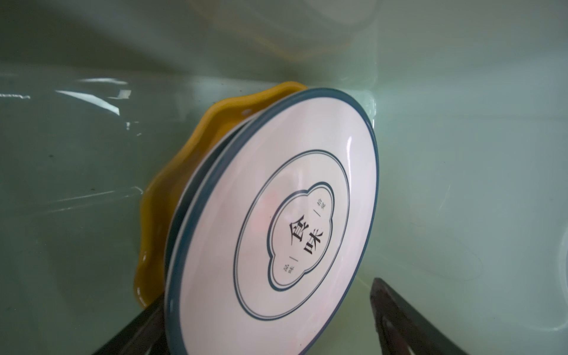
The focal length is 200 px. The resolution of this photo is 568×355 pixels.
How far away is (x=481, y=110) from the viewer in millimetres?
150

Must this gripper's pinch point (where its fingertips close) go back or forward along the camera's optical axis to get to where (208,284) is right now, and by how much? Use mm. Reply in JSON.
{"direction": "back", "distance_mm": 22}

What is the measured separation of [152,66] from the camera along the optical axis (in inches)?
4.19

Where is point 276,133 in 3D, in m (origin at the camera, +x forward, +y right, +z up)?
(0.089, -0.001, 0.017)

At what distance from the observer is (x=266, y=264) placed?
0.342 feet

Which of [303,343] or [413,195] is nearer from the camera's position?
[303,343]

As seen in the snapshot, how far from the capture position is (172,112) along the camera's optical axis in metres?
0.116

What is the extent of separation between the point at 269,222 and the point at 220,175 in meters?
0.044

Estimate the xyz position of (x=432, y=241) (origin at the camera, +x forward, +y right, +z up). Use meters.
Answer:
(0.194, 0.149, -0.062)

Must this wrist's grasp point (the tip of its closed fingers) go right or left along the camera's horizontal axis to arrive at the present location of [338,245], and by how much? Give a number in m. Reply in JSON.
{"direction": "right", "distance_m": 0.048}

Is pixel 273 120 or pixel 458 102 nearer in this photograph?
pixel 273 120

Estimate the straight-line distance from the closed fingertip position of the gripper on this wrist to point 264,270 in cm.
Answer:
1.3

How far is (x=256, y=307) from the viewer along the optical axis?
10.3 centimetres

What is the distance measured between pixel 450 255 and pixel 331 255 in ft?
0.398

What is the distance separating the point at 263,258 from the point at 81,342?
115 mm

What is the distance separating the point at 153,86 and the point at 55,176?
0.061m

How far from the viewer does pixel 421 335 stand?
0.203 feet

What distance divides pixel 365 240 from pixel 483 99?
13.2 centimetres

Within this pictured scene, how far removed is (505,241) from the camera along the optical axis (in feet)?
0.505

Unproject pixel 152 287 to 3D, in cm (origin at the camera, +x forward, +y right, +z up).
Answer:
(10.4, -6.7, -5.5)

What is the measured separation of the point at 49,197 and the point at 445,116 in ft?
0.882

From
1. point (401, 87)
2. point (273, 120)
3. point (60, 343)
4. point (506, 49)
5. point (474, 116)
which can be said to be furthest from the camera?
point (401, 87)

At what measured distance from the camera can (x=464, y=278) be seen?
6.97 inches

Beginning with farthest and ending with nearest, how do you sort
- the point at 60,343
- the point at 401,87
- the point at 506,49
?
the point at 401,87, the point at 506,49, the point at 60,343

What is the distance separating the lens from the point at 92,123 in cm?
9.8

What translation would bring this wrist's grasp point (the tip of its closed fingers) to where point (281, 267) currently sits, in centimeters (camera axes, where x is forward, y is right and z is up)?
(2.1, 0.2, 0.0)
